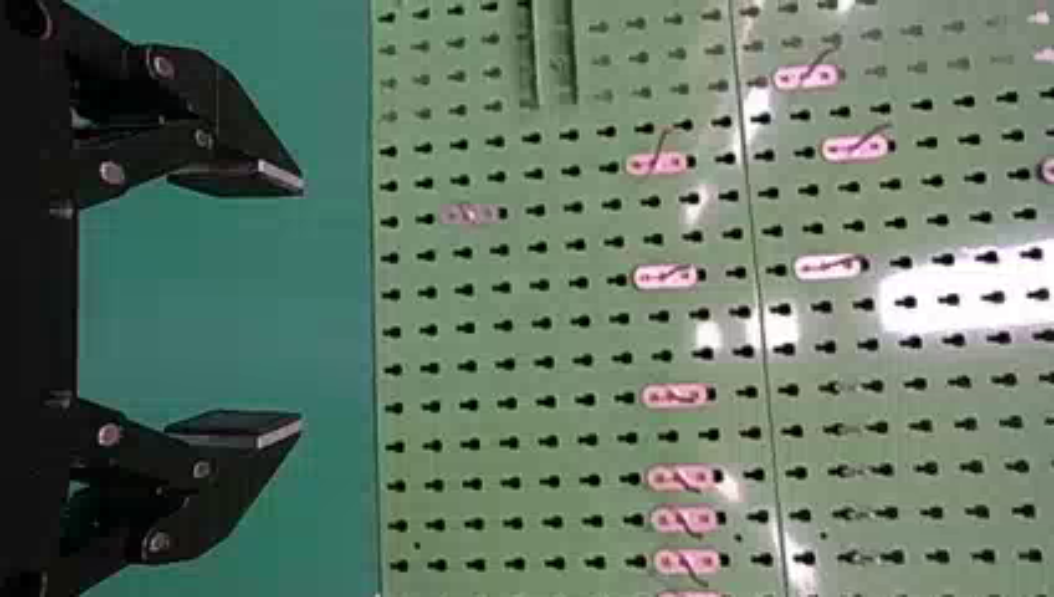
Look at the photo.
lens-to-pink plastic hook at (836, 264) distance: 25.6 in
